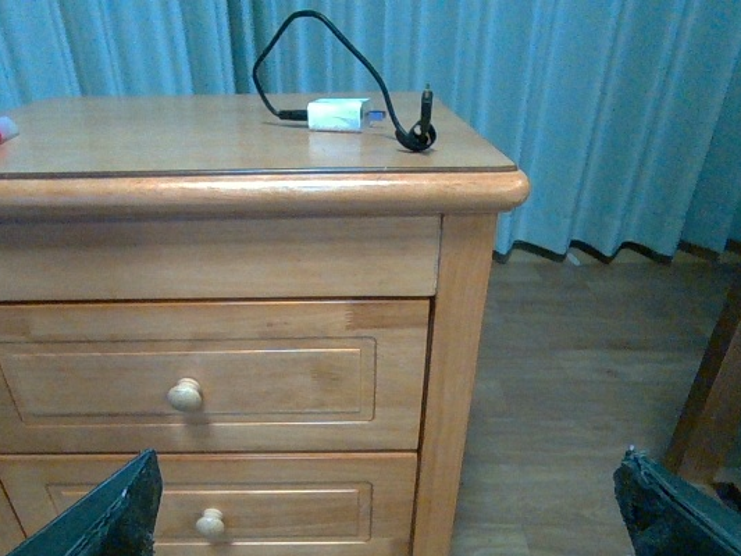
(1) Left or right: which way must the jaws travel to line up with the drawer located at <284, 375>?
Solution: Left for the drawer located at <284, 375>.
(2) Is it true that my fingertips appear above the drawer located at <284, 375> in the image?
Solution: No.
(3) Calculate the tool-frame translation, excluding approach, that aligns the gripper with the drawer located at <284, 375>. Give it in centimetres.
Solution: The in-plane displacement from the gripper axis to the drawer located at <284, 375> amounts to 4.7 centimetres to the left and 17.3 centimetres down.
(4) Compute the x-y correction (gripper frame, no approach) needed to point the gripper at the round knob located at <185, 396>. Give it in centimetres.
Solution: The gripper should go 12.2 centimetres to the left and 18.1 centimetres down.
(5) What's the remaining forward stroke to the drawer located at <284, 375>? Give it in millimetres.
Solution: 287 millimetres or so.
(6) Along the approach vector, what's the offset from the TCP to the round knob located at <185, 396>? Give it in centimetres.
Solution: Roughly 27.0 centimetres.
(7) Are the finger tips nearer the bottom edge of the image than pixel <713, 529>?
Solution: No.
